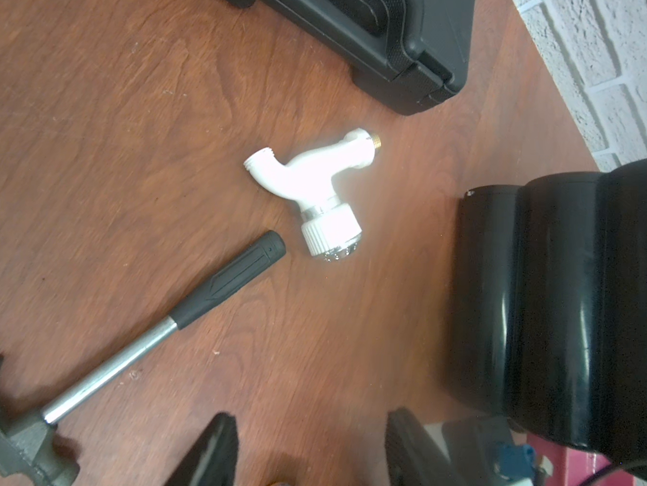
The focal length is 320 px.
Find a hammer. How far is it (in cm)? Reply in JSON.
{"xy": [15, 440], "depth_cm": 13.6}
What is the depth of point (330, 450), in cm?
24.6
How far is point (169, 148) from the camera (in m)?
0.187
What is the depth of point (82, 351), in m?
0.162
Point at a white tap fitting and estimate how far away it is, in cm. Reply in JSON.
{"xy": [301, 181], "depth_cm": 21.1}
